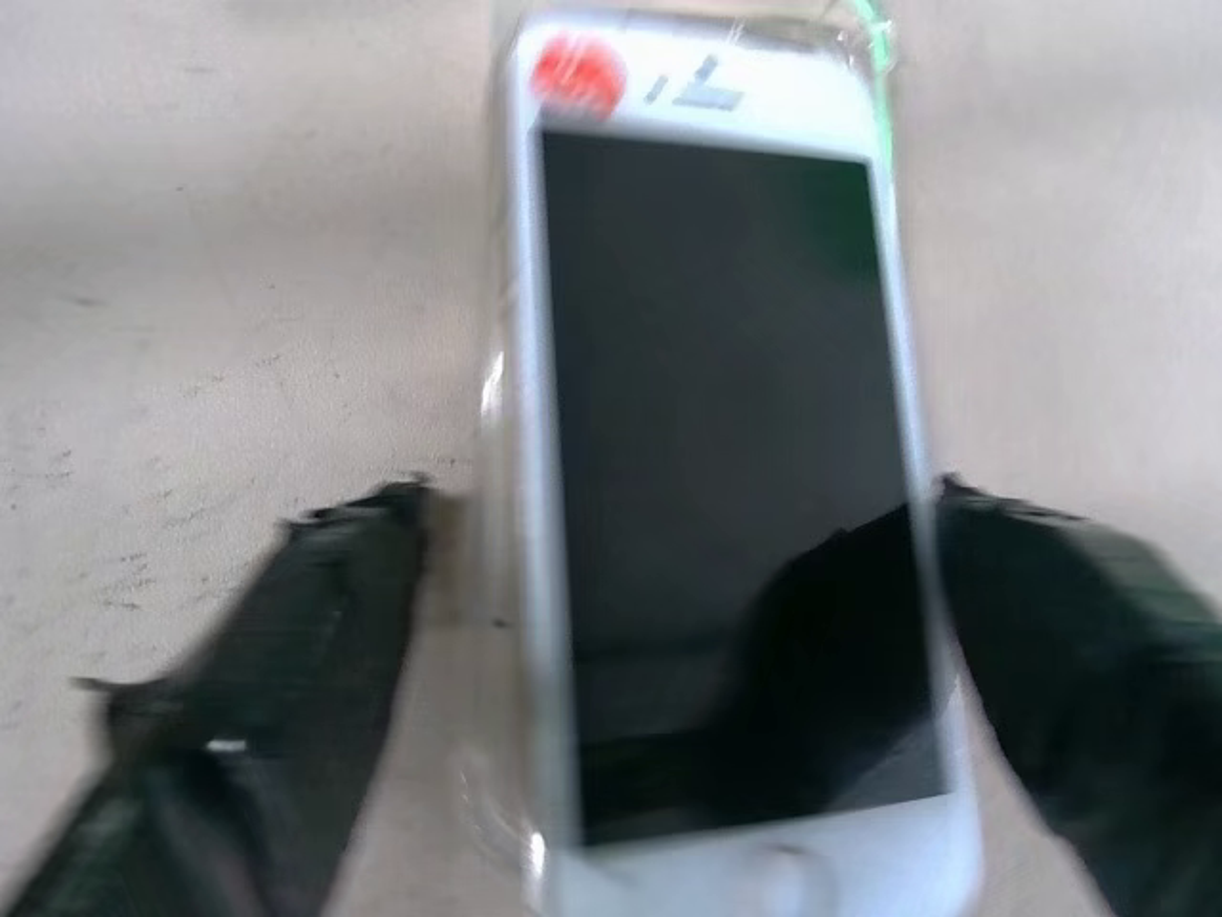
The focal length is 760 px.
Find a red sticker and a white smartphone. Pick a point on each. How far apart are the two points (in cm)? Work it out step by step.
Red sticker: at (579, 71), depth ≈ 10.1 cm
White smartphone: at (715, 392), depth ≈ 9.7 cm
Difference across the image ≈ 4.7 cm
Depth difference = 10.1 - 9.7 = 0.4 cm
Total distance = √(difference across the image² + depth difference²) = √(4.7² + 0.4²) = 4.7 cm
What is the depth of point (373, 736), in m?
0.078
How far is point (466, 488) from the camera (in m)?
0.104
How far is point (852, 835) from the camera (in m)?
0.088
